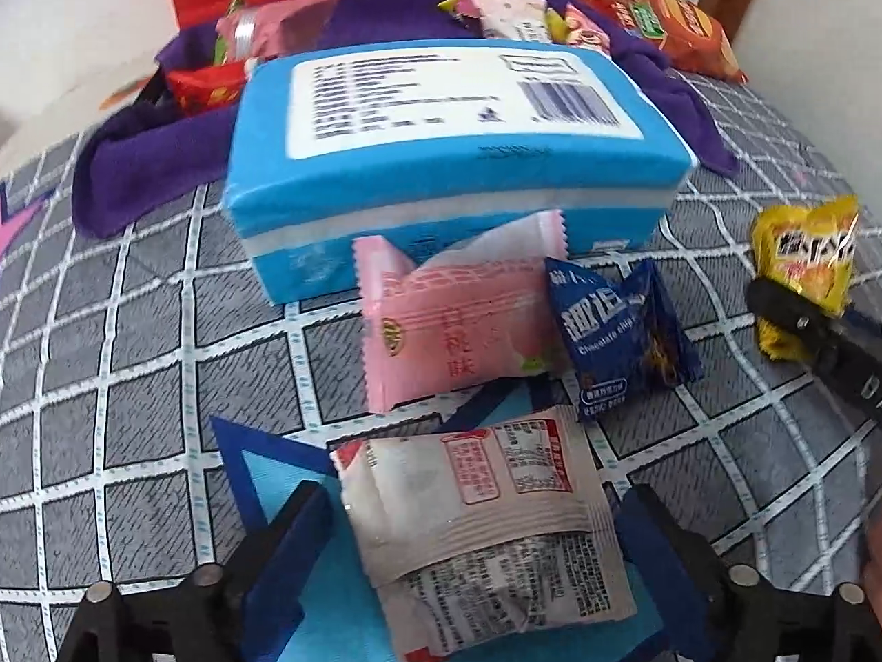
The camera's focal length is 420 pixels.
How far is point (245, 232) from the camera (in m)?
0.102
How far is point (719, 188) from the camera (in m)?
0.208
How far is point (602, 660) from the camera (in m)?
0.098
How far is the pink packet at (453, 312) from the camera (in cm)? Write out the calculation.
Physical size ≈ 5.6 cm
Endpoints: (365, 325), (547, 300)
Apparent size = √((547 - 365)² + (325 - 300)²) = 184 px
Distance from the camera = focal length · physical size / apparent size = 420 · 5.6 / 184 = 12.8 cm
